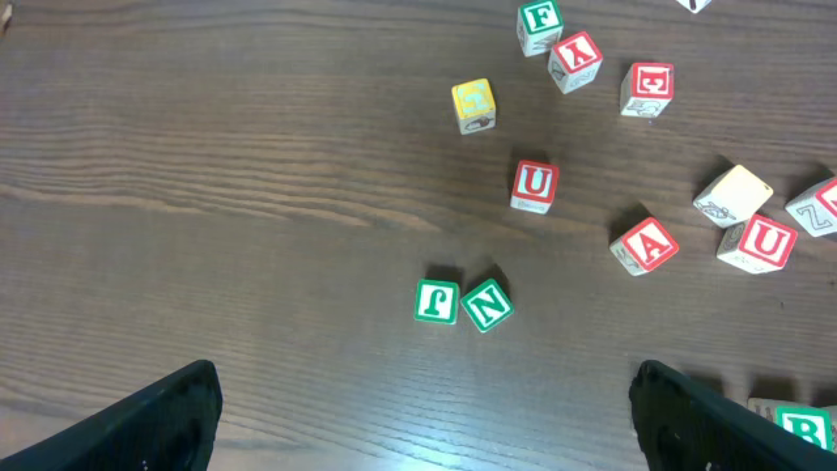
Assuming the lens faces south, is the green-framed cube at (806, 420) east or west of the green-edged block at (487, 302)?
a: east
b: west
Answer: b
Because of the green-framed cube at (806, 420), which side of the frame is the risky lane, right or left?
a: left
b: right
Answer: b
